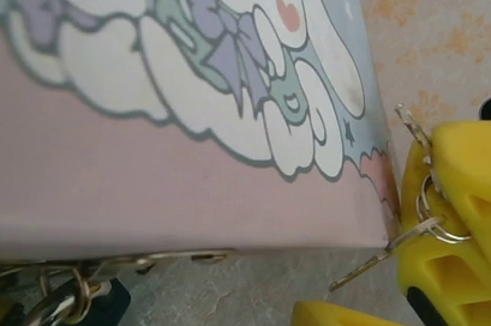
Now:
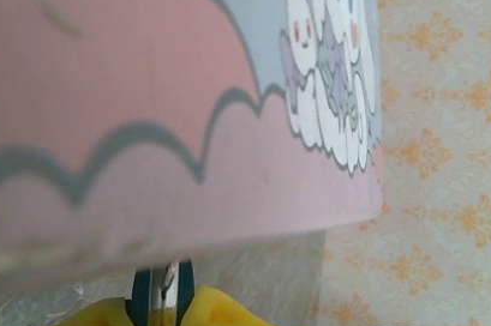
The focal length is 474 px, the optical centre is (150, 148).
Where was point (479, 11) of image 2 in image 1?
out of view
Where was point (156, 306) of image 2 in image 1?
moved
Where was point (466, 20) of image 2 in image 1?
out of view
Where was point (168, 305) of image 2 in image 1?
moved
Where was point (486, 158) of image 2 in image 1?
out of view
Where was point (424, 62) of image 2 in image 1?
[470, 68]
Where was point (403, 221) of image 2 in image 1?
out of view
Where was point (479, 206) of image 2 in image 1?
out of view
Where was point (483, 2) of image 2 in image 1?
out of view
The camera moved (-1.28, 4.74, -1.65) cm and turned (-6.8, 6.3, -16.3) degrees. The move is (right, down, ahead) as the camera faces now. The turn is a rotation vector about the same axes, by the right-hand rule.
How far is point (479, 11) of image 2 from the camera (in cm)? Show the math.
In image 1: out of view, so can't triangulate
Depth by eye ≈ 54.5 cm
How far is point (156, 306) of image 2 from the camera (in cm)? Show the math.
In image 1: it moved, so can't triangulate
Depth by eye ≈ 7.8 cm
